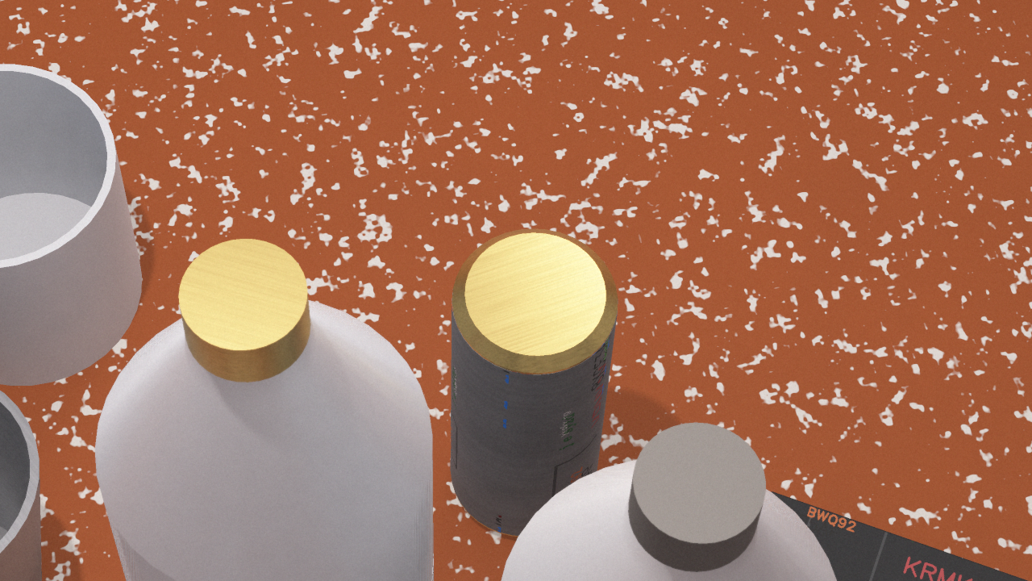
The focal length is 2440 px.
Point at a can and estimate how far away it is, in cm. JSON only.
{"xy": [527, 373], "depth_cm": 76.6}
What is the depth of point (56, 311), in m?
0.866
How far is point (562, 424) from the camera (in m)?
0.801
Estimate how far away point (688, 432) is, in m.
0.554
